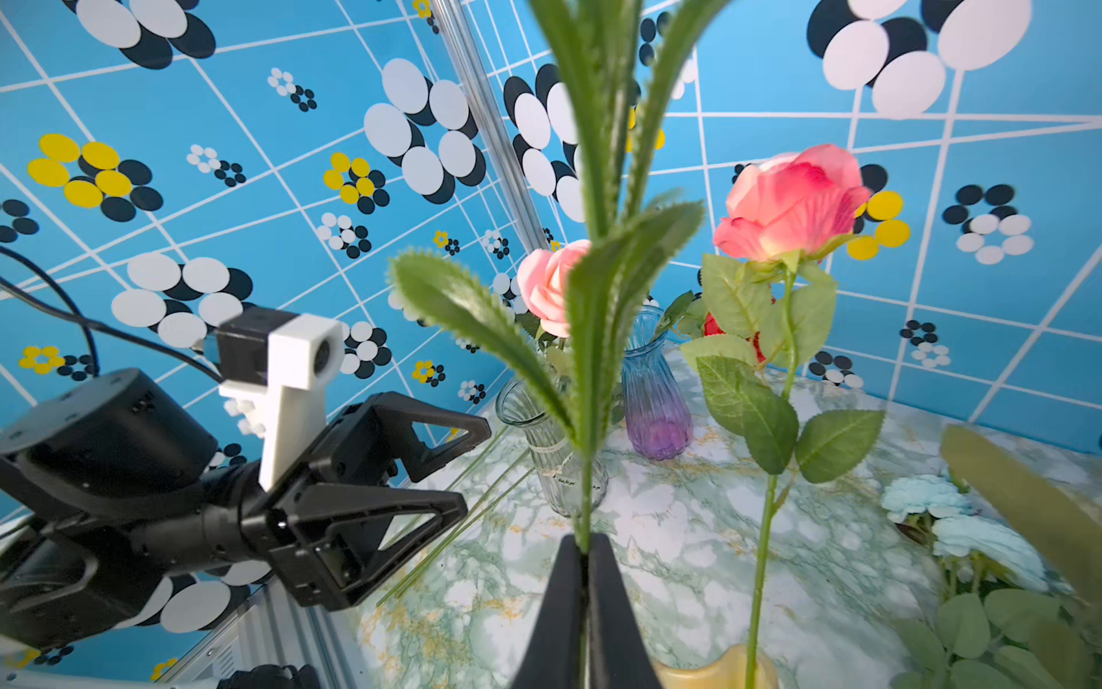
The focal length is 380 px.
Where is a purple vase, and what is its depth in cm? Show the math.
Pixel: (656, 410)
Opposite edges: (623, 391), (674, 377)
Apparent size = sqrt((674 - 623)^2 + (391 - 377)^2) = 53 px
Actual size: about 7.6 cm
Depth = focal length * actual size / apparent size = 380 * 7.6 / 53 = 54.5 cm
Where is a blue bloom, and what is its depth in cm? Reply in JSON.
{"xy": [916, 494], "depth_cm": 42.6}
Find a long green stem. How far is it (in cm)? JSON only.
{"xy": [790, 274], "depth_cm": 22.1}
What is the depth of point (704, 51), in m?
0.473
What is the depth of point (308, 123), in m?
0.590
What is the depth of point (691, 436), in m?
0.620
